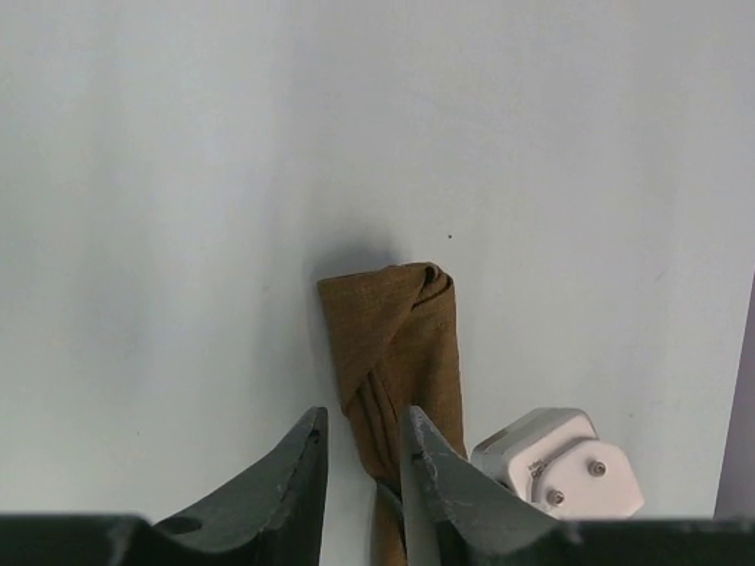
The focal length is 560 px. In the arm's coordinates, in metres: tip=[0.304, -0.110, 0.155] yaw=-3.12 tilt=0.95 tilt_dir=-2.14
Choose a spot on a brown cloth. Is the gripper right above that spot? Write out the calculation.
Brown cloth: at (390, 318)
Going straight down, the gripper lands at: (175, 346)
Offset right in the image ≈ 0.108 m
Offset up in the image ≈ 0.008 m
Image right, in the arm's axes = (cos(yaw), sin(yaw)) = (cos(-3.12), sin(-3.12)) = (-1.000, -0.022)
Image up, in the arm's axes = (-sin(yaw), cos(yaw)) = (0.022, -1.000)
Move = offset right × image right + offset up × image up = 0.108 × (-1.000, -0.022) + 0.008 × (0.022, -1.000) = (-0.108, -0.010) m
New position = tip + move = (0.304, -0.110) + (-0.108, -0.010) = (0.196, -0.120) m
Length of the move = √((-0.108)² + (-0.010)²) = 0.108 m
Lined up (within 0.02 m)? 0.108 ≥ 0.02, so no
